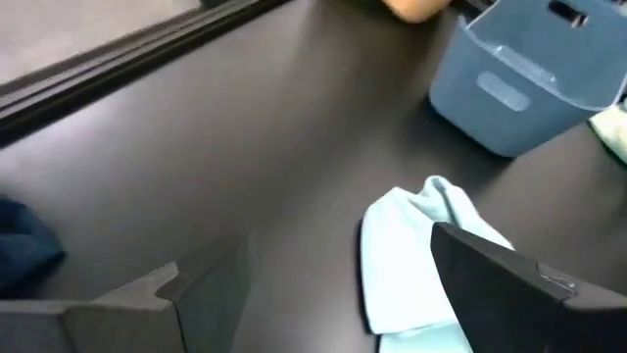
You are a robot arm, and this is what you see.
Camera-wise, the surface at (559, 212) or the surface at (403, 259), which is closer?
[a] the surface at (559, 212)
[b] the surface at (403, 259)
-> b
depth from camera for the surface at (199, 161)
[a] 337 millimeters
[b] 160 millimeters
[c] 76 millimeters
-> a
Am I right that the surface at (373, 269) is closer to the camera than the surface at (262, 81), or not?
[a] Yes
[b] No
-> a
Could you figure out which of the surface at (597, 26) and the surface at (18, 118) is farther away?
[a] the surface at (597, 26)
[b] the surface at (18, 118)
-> a
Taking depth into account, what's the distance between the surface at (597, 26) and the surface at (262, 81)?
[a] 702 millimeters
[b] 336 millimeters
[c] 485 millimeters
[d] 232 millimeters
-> c
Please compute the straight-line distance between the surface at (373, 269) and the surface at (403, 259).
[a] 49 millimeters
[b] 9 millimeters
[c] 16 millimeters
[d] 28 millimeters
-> d
